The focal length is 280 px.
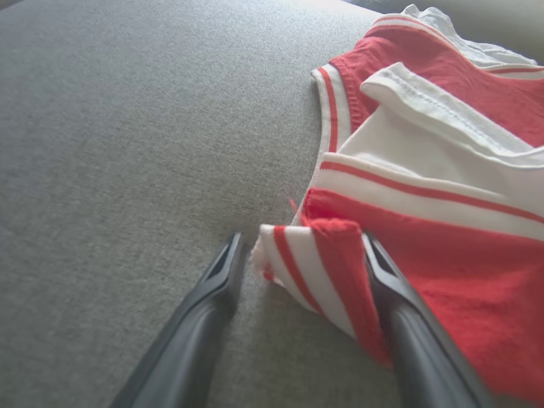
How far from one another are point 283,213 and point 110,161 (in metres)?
0.07

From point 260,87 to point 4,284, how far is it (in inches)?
5.02

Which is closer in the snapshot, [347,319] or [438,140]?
[347,319]

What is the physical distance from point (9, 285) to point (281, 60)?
0.523ft

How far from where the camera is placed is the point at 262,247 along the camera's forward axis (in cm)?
8.7

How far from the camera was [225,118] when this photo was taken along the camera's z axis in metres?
0.13

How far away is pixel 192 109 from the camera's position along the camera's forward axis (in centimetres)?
13.1

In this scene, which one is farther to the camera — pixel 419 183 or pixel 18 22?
pixel 18 22

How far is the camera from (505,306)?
8.0cm

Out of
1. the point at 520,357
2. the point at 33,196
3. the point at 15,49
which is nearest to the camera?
the point at 520,357

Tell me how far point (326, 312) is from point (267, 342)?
0.065 feet

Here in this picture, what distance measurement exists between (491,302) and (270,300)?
71 millimetres

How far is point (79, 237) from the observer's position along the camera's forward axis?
9.5 centimetres

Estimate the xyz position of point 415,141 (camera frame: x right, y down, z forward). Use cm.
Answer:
(6.1, -2.7, 11.2)

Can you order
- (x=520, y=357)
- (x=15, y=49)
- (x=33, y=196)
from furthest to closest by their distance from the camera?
1. (x=15, y=49)
2. (x=33, y=196)
3. (x=520, y=357)

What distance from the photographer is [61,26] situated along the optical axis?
0.552ft

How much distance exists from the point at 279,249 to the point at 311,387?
0.04 m

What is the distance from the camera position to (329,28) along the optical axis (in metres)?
0.20

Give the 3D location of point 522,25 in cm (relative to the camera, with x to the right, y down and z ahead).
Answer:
(41.0, -29.3, 38.8)

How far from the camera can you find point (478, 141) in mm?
106

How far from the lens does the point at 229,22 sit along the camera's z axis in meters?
0.19

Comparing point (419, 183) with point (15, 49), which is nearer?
point (419, 183)

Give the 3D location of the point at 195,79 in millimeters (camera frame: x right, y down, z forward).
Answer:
(-39, -64, 143)
